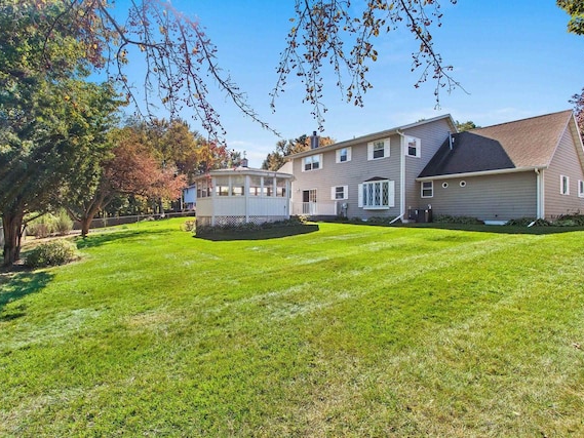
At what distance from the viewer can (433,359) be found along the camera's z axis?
340 centimetres

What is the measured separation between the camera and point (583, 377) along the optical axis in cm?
310

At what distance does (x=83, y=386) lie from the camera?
9.90ft

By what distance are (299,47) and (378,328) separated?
130 inches

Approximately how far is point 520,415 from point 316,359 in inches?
69.6

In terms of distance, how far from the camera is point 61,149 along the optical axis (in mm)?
8913

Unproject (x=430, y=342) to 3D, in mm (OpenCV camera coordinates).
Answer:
(1588, 1416, 3755)

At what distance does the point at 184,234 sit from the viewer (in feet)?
54.9

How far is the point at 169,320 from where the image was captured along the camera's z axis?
4533 millimetres

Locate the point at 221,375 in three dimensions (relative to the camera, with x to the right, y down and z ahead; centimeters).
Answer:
(-70, 154, 315)

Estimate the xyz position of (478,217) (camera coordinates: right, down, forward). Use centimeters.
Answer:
(933, -5, 1641)

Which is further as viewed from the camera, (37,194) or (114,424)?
(37,194)

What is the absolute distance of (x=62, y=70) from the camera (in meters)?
6.04

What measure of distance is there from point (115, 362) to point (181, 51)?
3.20 metres

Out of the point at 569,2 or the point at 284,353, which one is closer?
the point at 284,353

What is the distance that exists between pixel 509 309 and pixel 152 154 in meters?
21.5

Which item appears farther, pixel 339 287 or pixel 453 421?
pixel 339 287

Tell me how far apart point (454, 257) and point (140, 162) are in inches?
694

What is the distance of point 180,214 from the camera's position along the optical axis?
39668mm

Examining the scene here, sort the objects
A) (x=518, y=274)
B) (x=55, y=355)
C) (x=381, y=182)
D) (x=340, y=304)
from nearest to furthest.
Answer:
(x=55, y=355)
(x=340, y=304)
(x=518, y=274)
(x=381, y=182)

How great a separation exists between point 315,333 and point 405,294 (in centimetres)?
189

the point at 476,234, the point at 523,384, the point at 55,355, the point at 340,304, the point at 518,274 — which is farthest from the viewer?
the point at 476,234

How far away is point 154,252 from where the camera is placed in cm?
1066
